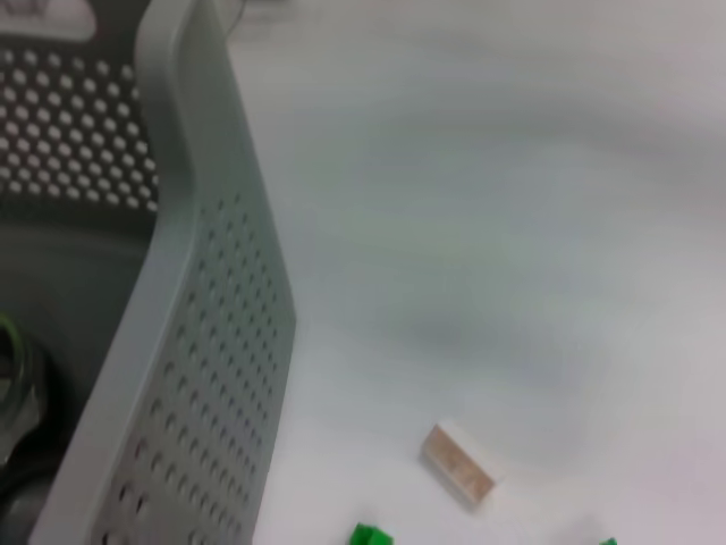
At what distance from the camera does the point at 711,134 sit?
35.7 cm

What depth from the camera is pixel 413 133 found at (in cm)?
37.6

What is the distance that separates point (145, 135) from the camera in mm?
278

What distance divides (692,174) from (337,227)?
0.18m

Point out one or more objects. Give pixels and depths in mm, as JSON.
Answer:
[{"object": "bin wall", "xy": [204, 341], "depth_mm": 192}, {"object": "white block", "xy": [459, 462], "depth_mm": 270}]

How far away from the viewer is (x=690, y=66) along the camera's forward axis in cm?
38.3

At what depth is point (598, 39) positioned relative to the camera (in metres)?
0.40

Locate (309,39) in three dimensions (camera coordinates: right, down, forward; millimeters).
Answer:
(-28, -145, 423)

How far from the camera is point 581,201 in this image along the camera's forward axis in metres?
0.34

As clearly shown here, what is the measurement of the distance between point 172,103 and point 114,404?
6.2cm

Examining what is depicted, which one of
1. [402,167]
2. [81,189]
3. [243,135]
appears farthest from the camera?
[402,167]

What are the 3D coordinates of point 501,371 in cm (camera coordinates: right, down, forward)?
(6.3, 4.1, 29.9)

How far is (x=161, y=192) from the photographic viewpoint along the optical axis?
15.8cm

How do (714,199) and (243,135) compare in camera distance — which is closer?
(243,135)

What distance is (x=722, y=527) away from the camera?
259mm

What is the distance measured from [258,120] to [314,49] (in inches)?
2.51

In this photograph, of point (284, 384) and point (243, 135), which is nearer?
point (243, 135)

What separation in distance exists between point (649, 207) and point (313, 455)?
0.20 metres
